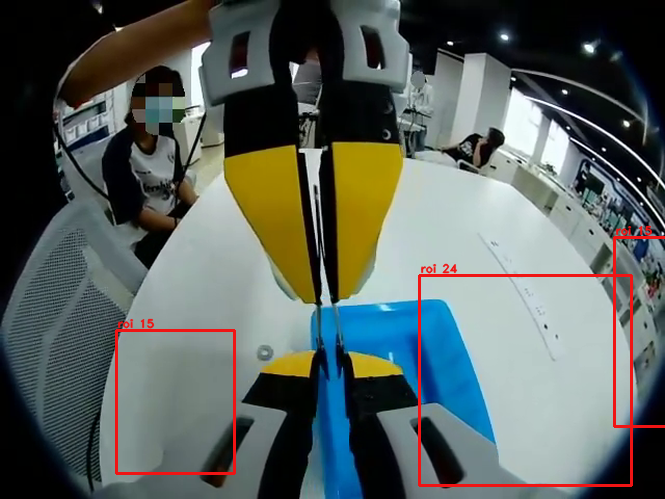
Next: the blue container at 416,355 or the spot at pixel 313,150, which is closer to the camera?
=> The blue container at 416,355.
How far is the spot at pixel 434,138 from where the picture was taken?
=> Approximately 3729 mm.
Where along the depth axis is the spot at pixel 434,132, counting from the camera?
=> Approximately 3651 mm.
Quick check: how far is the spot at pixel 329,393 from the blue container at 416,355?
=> Approximately 92 mm.
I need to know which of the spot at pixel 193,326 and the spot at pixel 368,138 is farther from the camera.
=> The spot at pixel 193,326.
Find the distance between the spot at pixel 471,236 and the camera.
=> Approximately 368 mm.
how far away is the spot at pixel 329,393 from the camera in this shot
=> Approximately 160 mm.
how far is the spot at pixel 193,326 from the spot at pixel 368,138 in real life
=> Approximately 235 mm.
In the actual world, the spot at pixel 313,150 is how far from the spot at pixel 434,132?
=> Approximately 4237 mm.
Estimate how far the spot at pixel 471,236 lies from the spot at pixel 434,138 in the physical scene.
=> Approximately 4470 mm.
